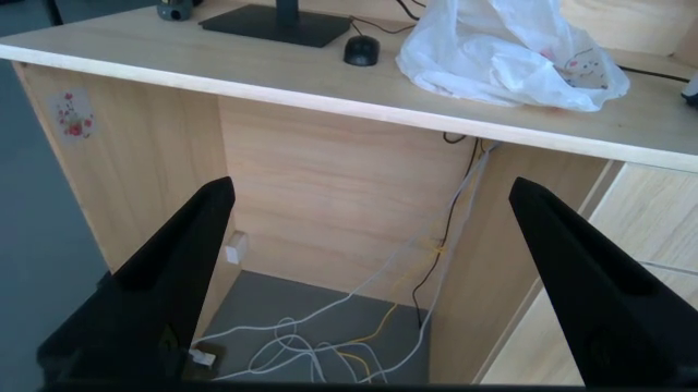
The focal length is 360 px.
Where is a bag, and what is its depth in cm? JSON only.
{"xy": [513, 54], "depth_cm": 36.4}
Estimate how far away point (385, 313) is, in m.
1.24
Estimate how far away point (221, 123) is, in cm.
101.4
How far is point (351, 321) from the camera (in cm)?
121.7
